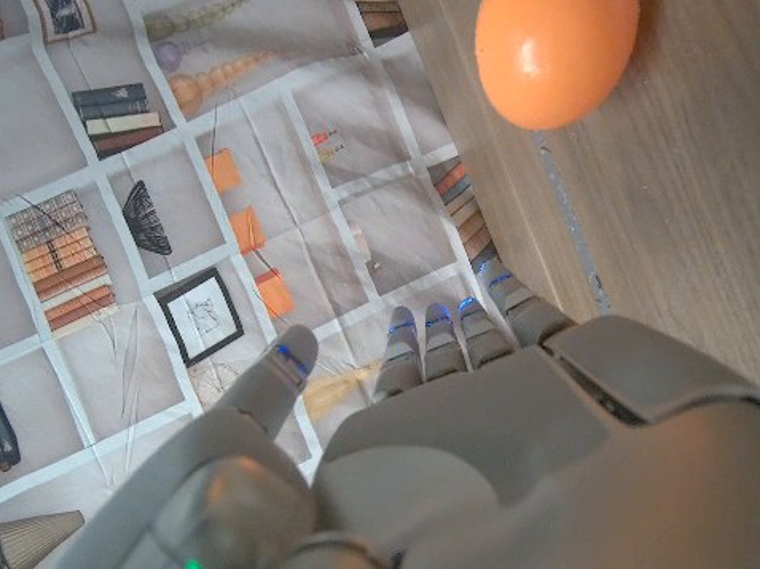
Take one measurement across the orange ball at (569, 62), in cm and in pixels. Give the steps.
Physical size ≈ 6.6 cm
Edge pixels: (478, 62), (626, 62)
Apparent size = 626 − 478 = 148 px
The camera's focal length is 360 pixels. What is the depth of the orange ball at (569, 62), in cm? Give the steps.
Distance from the camera = focal length × physical size / apparent size = 360 × 6.6 / 148 = 16.1 cm
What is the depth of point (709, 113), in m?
0.152
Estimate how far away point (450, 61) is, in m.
0.426
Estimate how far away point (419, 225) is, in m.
0.545
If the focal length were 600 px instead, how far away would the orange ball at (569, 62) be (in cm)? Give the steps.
Distance from the camera = focal length × physical size / apparent size = 600 × 6.6 / 148 = 26.8 cm
